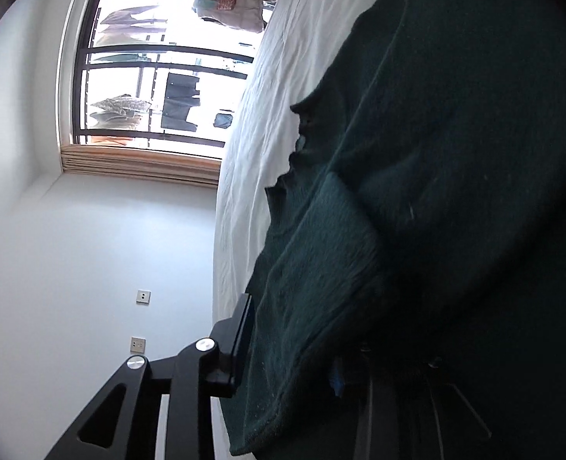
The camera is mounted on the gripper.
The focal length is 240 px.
camera range to the point at (x=209, y=168) (m) = 2.55
direct distance the point at (x=209, y=168)–the point at (x=213, y=110) (m) = 0.78
farther from camera (the point at (x=155, y=238) vs the point at (x=125, y=158)) = point at (x=125, y=158)
the point at (x=155, y=238) to the point at (x=467, y=177) dist (m) = 2.10
